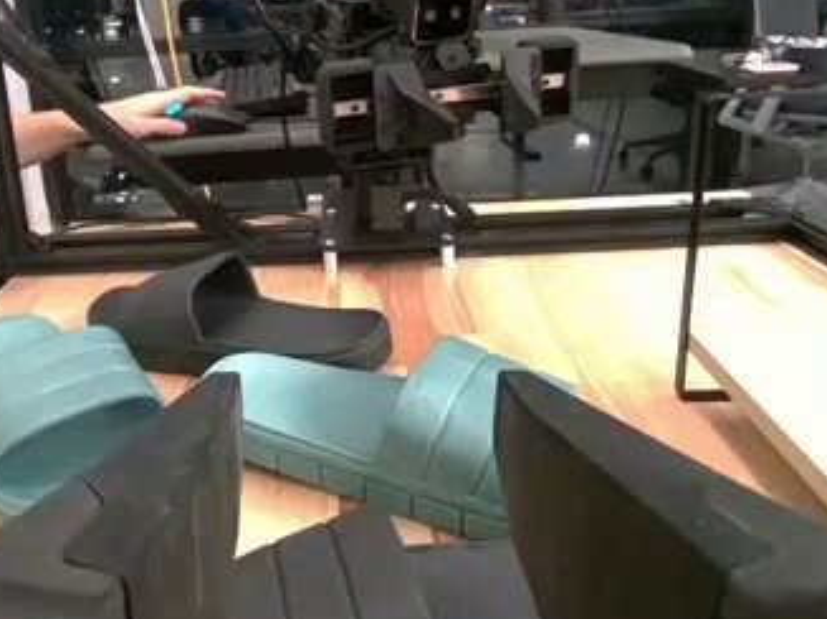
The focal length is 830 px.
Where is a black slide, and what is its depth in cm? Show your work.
Location: (193, 317)
Edges: (89, 315), (377, 310)
Apparent size = √((377 − 89)² + (315 − 310)²) = 288 px
Physical size ≈ 20.6 cm
Depth = focal length × physical size ÷ apparent size = 830 × 20.6 ÷ 288 = 59.4 cm
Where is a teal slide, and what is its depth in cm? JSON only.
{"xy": [51, 392], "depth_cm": 41.5}
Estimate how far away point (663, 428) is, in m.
0.461
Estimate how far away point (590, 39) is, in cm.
117.0
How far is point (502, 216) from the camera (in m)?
0.819
